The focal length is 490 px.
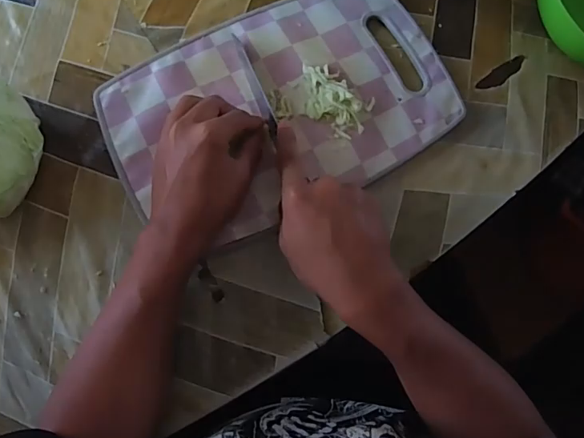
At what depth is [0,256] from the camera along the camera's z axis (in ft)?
1.424

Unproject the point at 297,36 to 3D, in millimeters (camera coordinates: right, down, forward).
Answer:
(8, -194, 500)

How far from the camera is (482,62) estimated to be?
54.0 cm

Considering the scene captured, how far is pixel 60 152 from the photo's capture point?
462 millimetres

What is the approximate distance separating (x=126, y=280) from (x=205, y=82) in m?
0.218

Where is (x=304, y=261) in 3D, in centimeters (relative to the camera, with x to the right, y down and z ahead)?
(1.0, 3.4, 39.5)

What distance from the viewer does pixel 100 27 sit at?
1.607 ft

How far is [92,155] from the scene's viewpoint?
46.4 cm

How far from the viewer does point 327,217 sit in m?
0.385

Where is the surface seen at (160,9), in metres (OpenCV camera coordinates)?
(-0.147, -0.234, 0.505)

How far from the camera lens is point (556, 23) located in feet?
1.691

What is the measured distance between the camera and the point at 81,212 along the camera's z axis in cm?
45.3

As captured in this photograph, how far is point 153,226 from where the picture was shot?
40.2 centimetres
